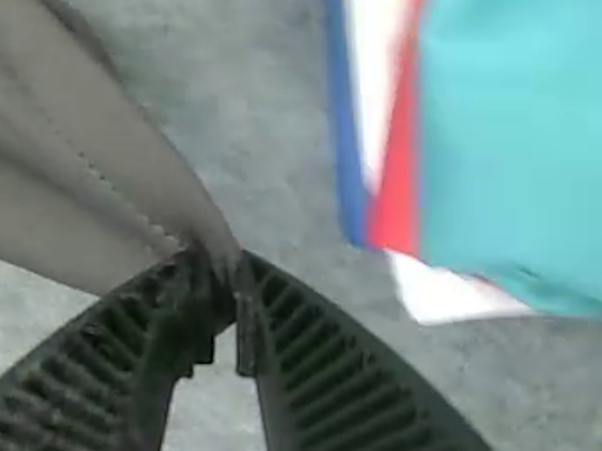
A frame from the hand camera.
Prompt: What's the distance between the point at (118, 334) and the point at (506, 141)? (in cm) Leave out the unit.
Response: 9.0

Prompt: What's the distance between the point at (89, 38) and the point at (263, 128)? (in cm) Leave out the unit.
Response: 5.6

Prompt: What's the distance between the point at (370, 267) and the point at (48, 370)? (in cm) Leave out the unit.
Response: 15.3

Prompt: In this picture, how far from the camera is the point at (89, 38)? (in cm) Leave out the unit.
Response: 22.2

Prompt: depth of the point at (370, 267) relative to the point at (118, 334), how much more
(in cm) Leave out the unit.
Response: 13.2

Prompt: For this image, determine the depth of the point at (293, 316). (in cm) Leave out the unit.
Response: 11.9

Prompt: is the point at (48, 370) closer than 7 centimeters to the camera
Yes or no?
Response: no

